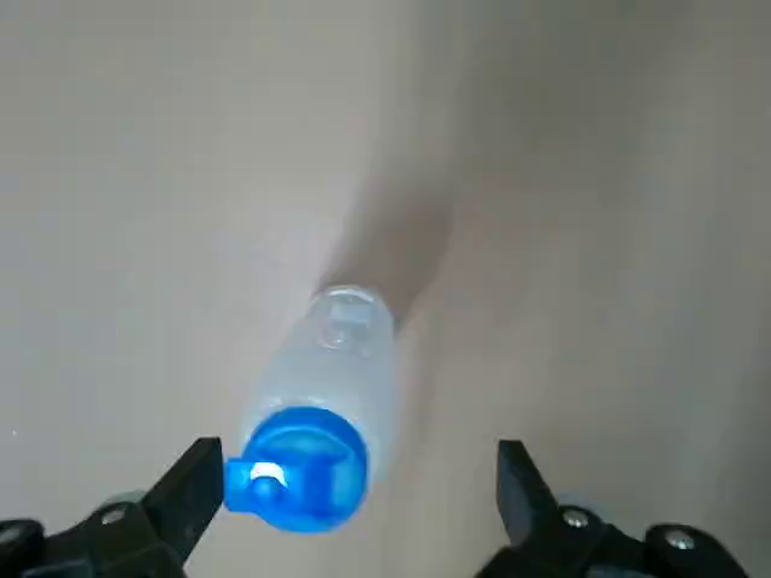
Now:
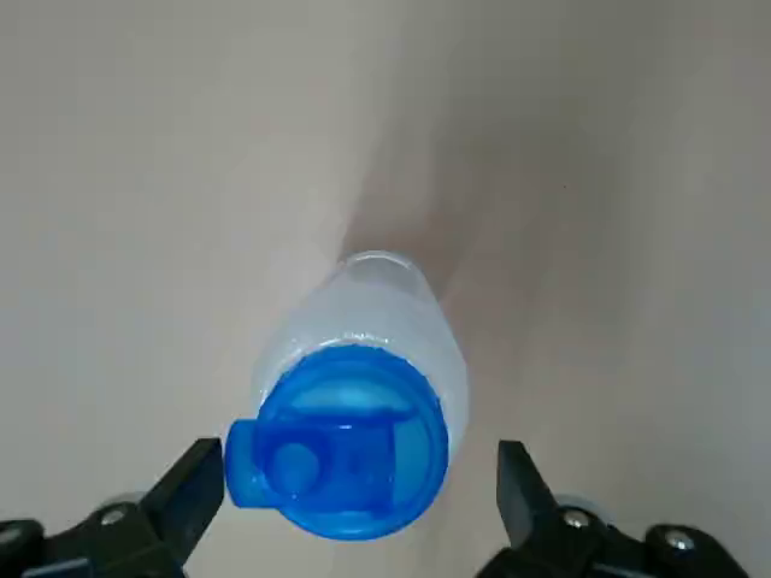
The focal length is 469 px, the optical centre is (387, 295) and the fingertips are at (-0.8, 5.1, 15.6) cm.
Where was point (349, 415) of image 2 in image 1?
[304, 458]
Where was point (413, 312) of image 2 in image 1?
[359, 374]
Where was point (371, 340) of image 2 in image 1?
[322, 403]
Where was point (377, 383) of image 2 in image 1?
[324, 438]
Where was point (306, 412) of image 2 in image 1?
[276, 455]
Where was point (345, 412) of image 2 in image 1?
[301, 456]
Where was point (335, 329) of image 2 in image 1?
[298, 390]
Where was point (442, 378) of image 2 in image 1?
[372, 429]
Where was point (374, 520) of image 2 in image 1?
[320, 521]
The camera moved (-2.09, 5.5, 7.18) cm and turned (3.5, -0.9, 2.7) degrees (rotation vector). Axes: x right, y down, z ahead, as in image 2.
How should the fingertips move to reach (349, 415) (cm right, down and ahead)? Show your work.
Same point in image 1: (304, 458)
Lens distortion: small
Without the rotation = (304, 458) rotated by (-3.5, 0.9, -2.7) degrees = (318, 494)
Parallax in y = 494 - 415 = 79 px
Pixels from centre = 494 - 295 = 199 px
Depth = (focal length * move down - pixels from centre * move ahead) / parallax = (469 * 5.5 - 199 * 7.18) / 79 = (2579.5 - 1428.82) / 79 = 1150.68 / 79 = 14.6 cm
Right of the camera = (x - centre x) * depth / focal length = (349 - 387) * 14.6 / 469 = -1.2 cm
Down from the camera = (y - centre y) * depth / focal length = (415 - 295) * 14.6 / 469 = 3.7 cm
Offset = (right, down, depth) - fingertips = (-1.2, 3.7, 14.6) - (-0.8, 5.1, 15.6) = (-0.4, -1.4, -1.0) cm
Would the fingertips close on that exact spot? maybe
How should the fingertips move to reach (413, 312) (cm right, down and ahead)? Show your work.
Same point in image 1: (359, 374)
Lens distortion: small
Without the rotation = (359, 374) rotated by (-3.5, 0.9, -2.7) degrees = (371, 405)
Parallax in y = 405 - 312 = 93 px
Pixels from centre = 405 - 295 = 110 px
Depth = (focal length * move down - pixels from centre * move ahead) / parallax = (469 * 5.5 - 110 * 7.18) / 93 = (2579.5 - 789.8) / 93 = 1789.7 / 93 = 19.2 cm
Right of the camera = (x - centre x) * depth / focal length = (413 - 387) * 19.2 / 469 = 1.1 cm
Down from the camera = (y - centre y) * depth / focal length = (312 - 295) * 19.2 / 469 = 0.7 cm
Offset = (right, down, depth) - fingertips = (1.1, 0.7, 19.2) - (-0.8, 5.1, 15.6) = (1.9, -4.4, 3.6) cm
Would the fingertips close on that exact spot? no
